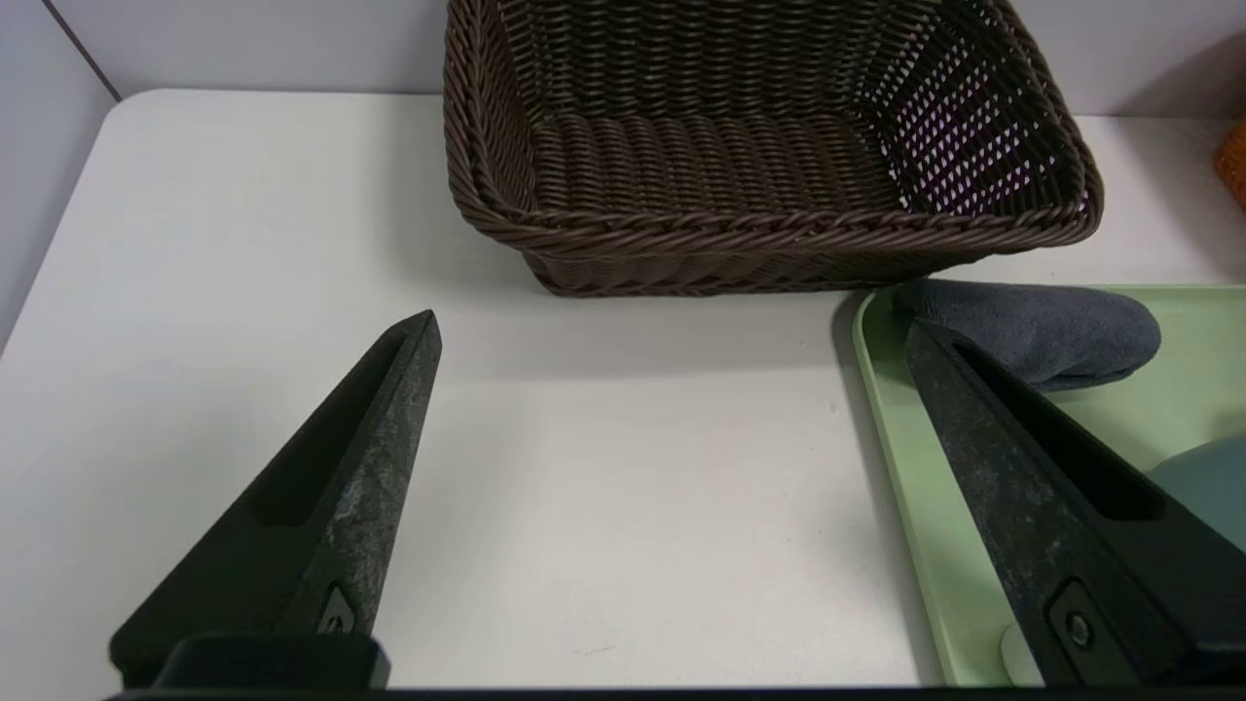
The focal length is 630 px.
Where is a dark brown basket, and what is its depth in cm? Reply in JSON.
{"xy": [778, 235], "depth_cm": 25.6}
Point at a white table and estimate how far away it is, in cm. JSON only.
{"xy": [632, 468], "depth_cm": 30.5}
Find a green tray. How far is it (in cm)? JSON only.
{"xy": [905, 487], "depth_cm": 30.1}
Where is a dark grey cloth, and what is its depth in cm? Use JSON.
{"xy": [1043, 326], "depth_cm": 30.8}
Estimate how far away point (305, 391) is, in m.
0.307
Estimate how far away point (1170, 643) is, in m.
0.064
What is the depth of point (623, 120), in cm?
40.6
